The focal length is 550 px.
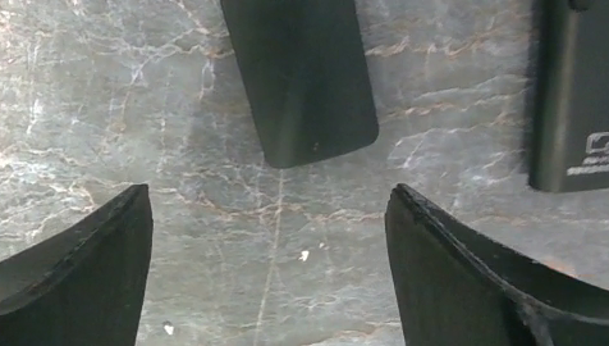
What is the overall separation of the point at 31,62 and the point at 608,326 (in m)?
0.158

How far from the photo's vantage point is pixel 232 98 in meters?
0.171

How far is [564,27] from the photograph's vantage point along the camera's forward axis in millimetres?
165

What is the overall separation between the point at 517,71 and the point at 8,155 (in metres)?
0.165

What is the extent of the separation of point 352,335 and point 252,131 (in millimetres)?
92

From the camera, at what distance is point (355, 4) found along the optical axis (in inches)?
6.29

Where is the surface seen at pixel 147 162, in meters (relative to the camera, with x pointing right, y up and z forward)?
(-0.051, 0.004, 0.176)

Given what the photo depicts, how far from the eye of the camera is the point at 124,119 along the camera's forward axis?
16.9cm

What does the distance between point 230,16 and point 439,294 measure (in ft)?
0.320

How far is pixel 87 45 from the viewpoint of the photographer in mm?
158

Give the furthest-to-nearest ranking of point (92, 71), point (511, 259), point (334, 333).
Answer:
point (334, 333), point (92, 71), point (511, 259)

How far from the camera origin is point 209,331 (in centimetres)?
20.7

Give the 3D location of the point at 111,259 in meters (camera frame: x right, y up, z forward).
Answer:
(-0.038, -0.017, 0.109)

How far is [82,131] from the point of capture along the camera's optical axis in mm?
169

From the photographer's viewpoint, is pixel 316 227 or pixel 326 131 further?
pixel 316 227

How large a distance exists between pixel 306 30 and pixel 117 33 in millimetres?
56

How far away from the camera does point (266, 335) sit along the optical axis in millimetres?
212

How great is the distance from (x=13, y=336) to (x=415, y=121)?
14.1 centimetres

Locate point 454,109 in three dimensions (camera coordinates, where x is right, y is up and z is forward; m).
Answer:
(0.049, 0.021, 0.184)

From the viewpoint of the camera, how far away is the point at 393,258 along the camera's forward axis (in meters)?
0.143

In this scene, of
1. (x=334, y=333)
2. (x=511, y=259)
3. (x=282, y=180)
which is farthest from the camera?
(x=334, y=333)

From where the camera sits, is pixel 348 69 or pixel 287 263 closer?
pixel 348 69

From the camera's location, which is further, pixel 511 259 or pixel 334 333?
pixel 334 333
